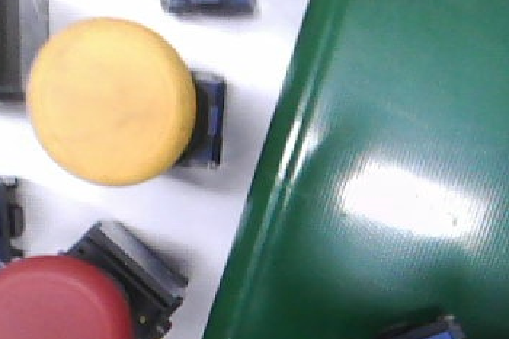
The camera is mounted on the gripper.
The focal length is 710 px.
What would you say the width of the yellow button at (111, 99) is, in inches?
Approximately 1.5 inches.
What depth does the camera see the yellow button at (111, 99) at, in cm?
Roughly 16.5 centimetres.
